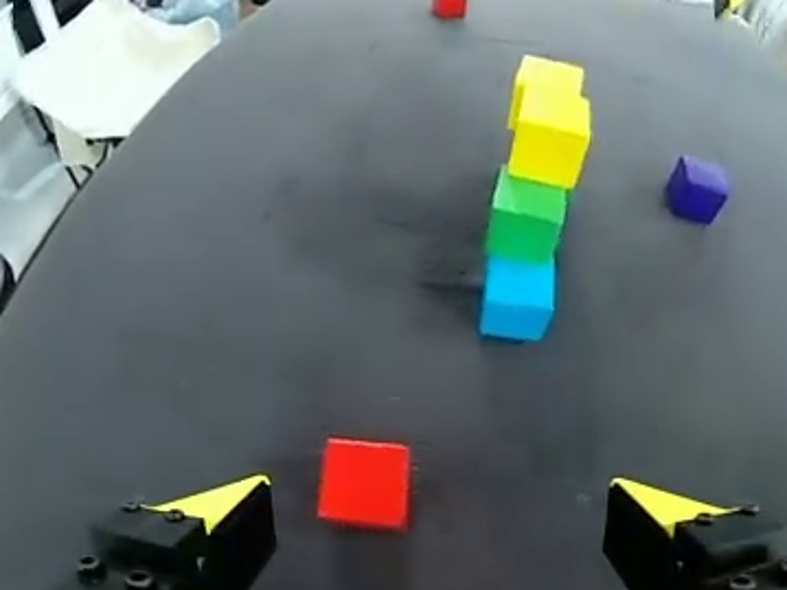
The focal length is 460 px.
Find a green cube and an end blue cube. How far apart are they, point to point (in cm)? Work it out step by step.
Green cube: at (527, 209), depth ≈ 18.4 cm
End blue cube: at (520, 290), depth ≈ 20.0 cm
Difference across the image ≈ 3.3 cm
Depth difference = 20.0 − 18.4 = 1.6 cm
Straight-line distance = √(difference across the image² + depth difference²) = √(3.3² + 1.6²) = 3.7 cm
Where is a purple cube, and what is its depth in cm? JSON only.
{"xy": [696, 191], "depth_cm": 25.2}
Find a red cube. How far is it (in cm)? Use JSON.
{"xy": [365, 477], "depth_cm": 15.7}
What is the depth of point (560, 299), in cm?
23.6
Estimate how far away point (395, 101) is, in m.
0.323
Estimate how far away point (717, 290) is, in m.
0.243
